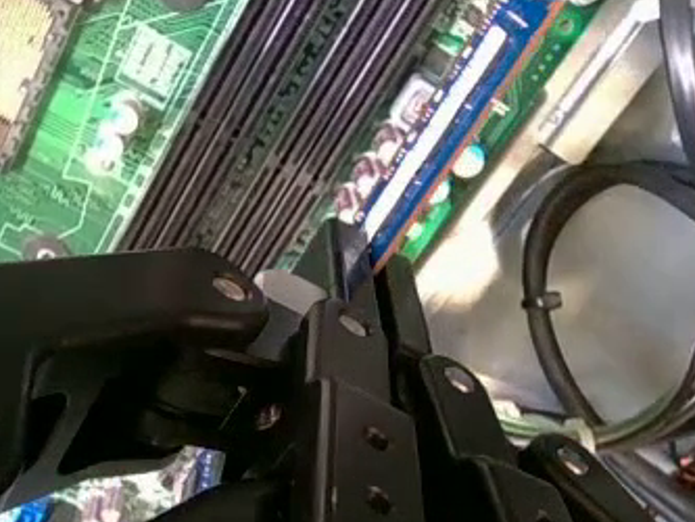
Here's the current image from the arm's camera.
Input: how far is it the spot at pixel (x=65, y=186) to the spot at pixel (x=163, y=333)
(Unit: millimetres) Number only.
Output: 112
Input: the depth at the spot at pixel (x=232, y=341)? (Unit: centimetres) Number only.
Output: 10.4
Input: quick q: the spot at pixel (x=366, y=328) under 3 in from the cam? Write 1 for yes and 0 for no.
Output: 0
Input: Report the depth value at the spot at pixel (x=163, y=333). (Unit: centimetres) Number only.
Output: 9.5
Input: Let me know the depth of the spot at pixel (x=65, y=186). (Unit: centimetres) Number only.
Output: 19.3
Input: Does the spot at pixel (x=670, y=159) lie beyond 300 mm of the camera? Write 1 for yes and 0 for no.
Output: 0
